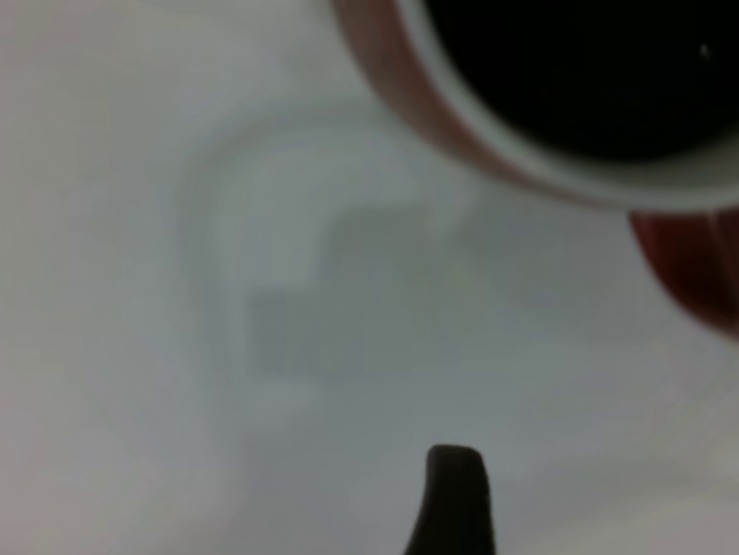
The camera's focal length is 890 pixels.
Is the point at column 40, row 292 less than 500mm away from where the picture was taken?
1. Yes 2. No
1
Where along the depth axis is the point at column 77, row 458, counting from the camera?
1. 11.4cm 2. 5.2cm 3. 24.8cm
3
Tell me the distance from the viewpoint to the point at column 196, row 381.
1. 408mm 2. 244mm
2
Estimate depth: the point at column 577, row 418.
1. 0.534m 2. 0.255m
2
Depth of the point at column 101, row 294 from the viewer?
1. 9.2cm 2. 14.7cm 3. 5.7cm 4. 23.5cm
4
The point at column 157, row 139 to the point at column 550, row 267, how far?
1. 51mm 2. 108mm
2
